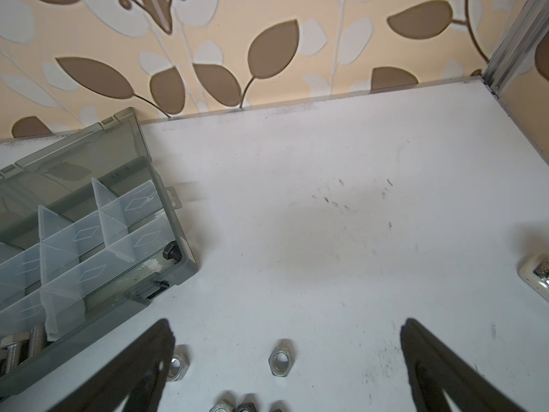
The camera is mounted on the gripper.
Let me know the depth of the spot at x=254, y=14. I need it in m. Number only.
0.373
How far into the scene is the spot at x=386, y=171, counting from the camera in m? Number only.
0.353
What's the range from the camera to the spot at x=466, y=153 in m? Number only.
0.349
Camera-to-spot at x=125, y=300 range in m? Number only.
0.269
What depth does the camera see the spot at x=60, y=89 at in m? Number only.
0.471
